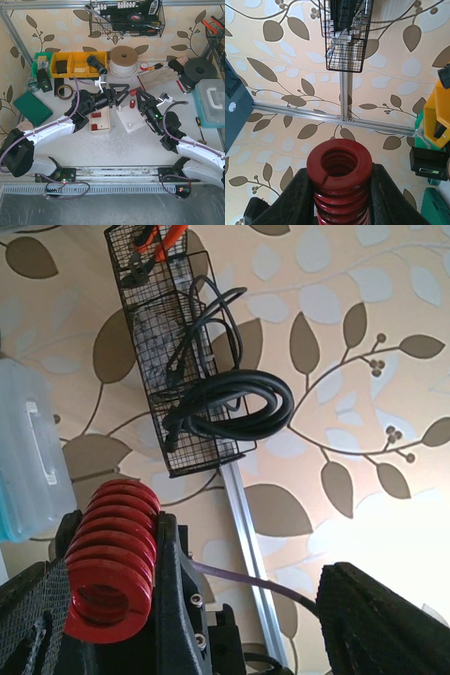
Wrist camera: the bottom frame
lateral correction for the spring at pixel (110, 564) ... Left.
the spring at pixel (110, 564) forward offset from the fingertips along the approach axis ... 0.4 inches.
